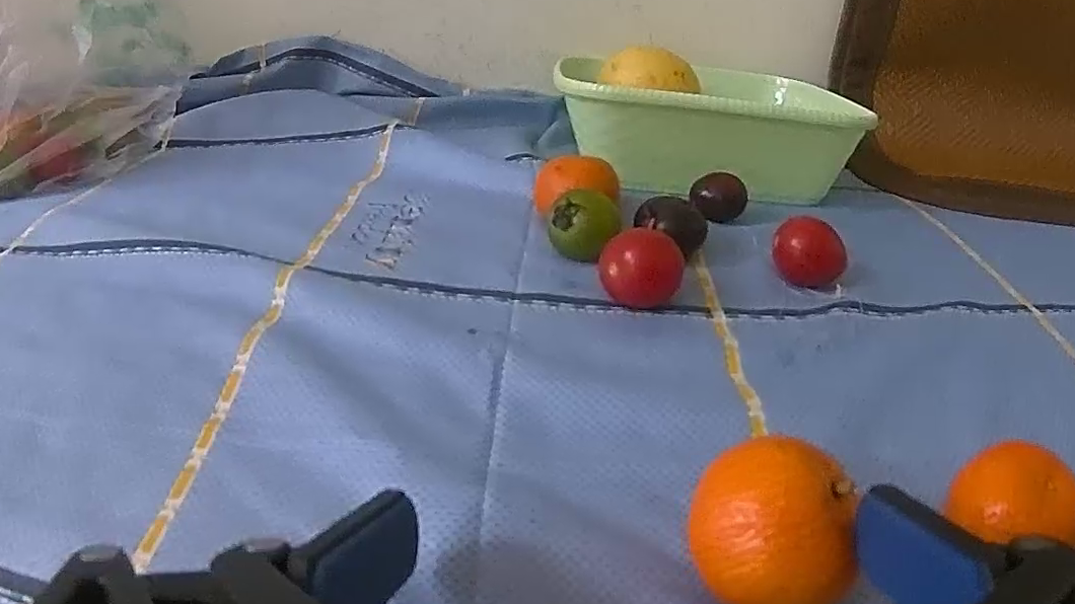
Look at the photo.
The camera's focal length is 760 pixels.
- Using screen coordinates where y increases downward, is the dy needed to move a cursor from the dark round fruit located at column 678, row 211 to the big yellow fruit located at column 651, row 69 positive or negative?
- negative
- Reading the picture upward from its lower edge, which comes last, the big yellow fruit located at column 651, row 69 or the green tomato located at column 583, row 220?
- the big yellow fruit
- Pulled directly away from the camera, would the big yellow fruit located at column 651, row 69 lead the way ahead of the green tomato located at column 583, row 220?
- yes
